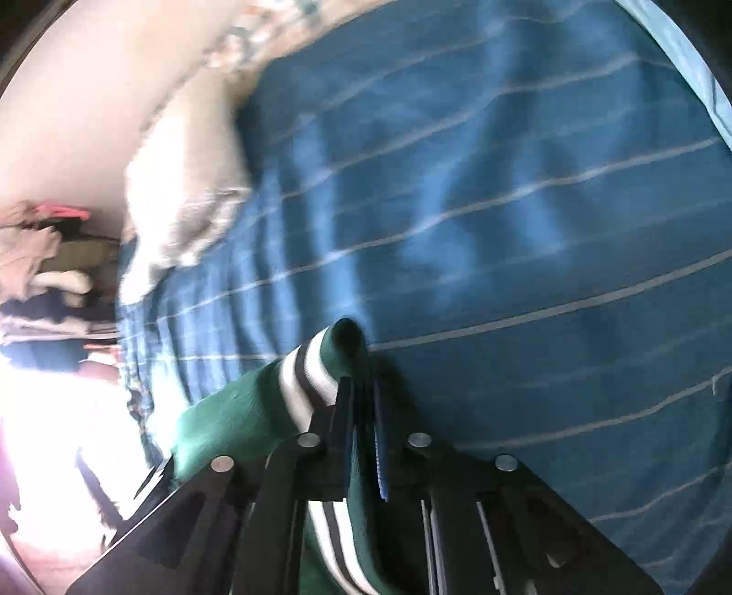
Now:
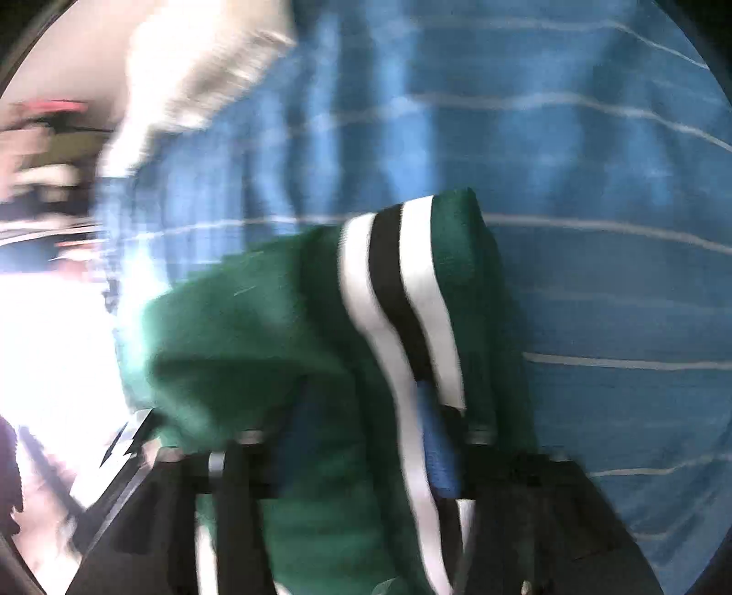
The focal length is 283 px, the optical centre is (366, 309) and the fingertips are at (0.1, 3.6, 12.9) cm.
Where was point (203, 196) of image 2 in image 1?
[206, 333]
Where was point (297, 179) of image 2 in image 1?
[272, 325]
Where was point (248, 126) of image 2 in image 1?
[229, 273]
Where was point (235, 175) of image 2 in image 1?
[227, 318]
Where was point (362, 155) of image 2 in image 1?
[312, 303]
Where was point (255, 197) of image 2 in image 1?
[245, 339]
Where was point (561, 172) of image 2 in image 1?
[458, 286]
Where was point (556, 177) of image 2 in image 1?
[453, 292]
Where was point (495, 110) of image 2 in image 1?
[400, 242]
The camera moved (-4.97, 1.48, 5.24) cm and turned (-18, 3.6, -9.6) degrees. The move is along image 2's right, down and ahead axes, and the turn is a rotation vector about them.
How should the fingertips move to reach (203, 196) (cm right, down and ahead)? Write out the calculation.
In image 1: (206, 333)
Lens distortion: too large to triangulate
Depth ~ 25.2 cm
Right of the camera ~ -17.8 cm
Down from the camera ~ -12.4 cm
Offset = (right, down, depth) - fingertips = (-17.8, -12.4, 25.2) - (0.1, 3.6, 12.9) = (-17.9, -16.0, 12.3) cm
Would closing now pinch that exact spot? no
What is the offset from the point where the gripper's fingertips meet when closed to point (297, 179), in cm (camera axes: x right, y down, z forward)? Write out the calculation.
In image 1: (272, 325)
Lens distortion: noticeable, but triangulation still works here
With the camera's turn undone = (272, 325) rotated by (18, -3.6, 9.6) degrees = (254, 215)
Disparity in x = 254 - 297 = -43 px
Pixels from centre = 254 - 366 = -112 px
Depth = (focal length * move right - pixels from centre * move ahead) / disparity = (283 * (-4.97) - (-112) * 5.24) / (-43) = (-1406.51 - (-586.88)) / (-43) = -819.63 / (-43) = 19.1 cm
Right of the camera ~ -5.2 cm
Down from the camera ~ -9.7 cm
Offset = (right, down, depth) - fingertips = (-5.2, -9.7, 19.1) - (0.1, 3.6, 12.9) = (-5.3, -13.3, 6.2) cm
Would closing now pinch that exact spot? no
